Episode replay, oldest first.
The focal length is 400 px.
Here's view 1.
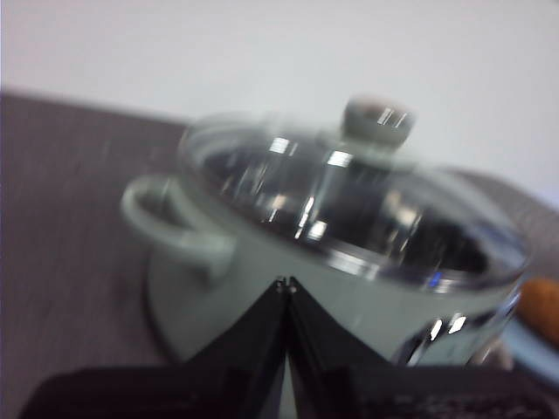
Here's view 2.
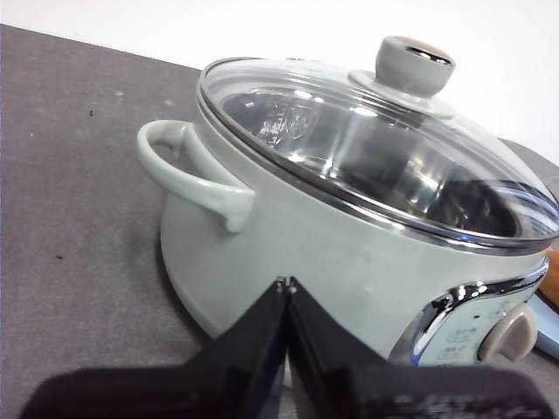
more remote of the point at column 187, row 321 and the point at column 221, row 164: the point at column 187, row 321
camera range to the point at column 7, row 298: 234 mm
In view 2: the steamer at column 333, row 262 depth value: 184 mm
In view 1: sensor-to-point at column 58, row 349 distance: 252 mm
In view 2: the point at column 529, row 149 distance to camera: 931 mm
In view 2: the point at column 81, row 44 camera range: 606 mm
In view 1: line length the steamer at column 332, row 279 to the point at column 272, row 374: 89 mm
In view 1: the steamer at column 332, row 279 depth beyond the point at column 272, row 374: 85 mm
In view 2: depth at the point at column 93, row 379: 56 mm
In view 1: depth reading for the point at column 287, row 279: 130 mm
